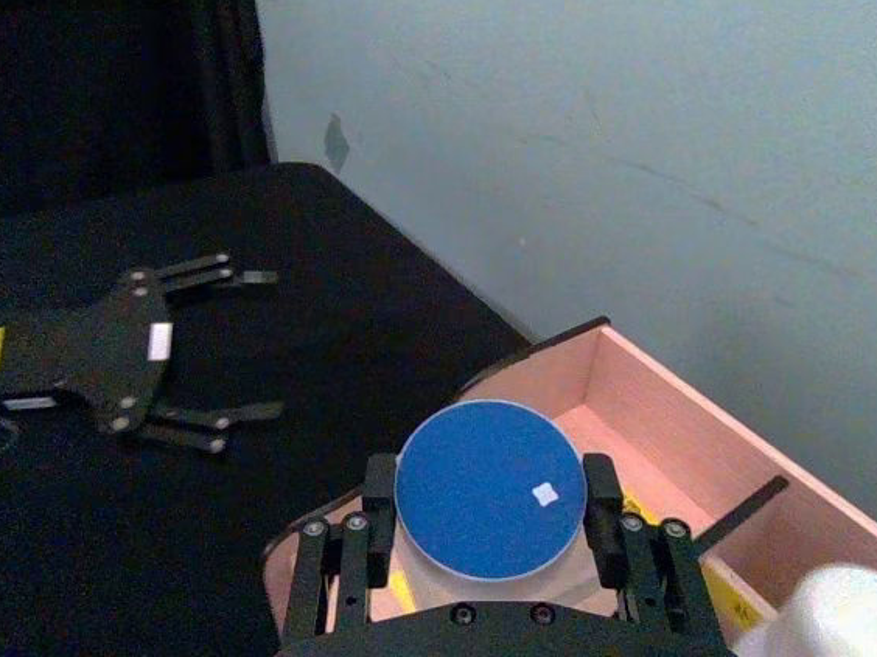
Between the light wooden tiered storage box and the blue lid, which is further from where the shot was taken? The light wooden tiered storage box
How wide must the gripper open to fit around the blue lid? 0.047 m
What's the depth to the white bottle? 0.136 m
